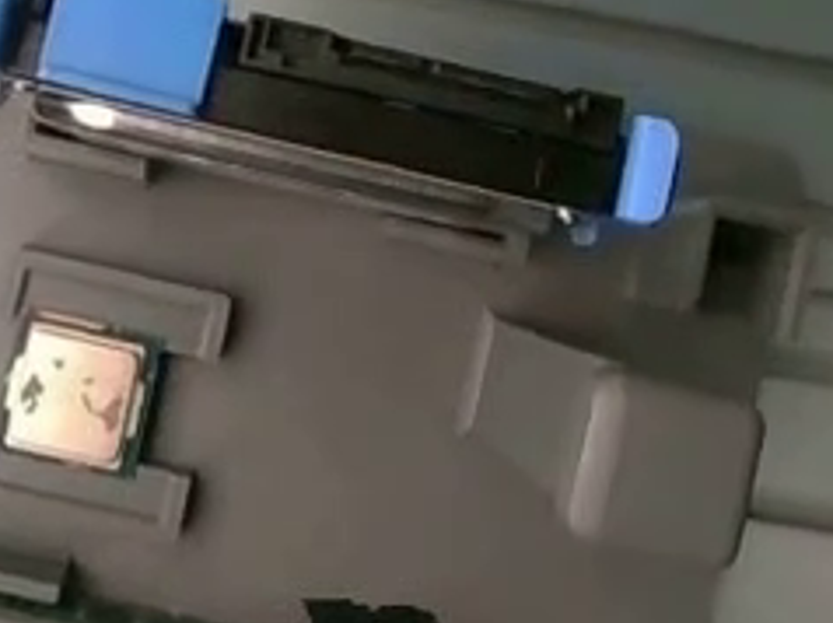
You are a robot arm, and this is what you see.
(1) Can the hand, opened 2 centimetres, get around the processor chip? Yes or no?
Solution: no
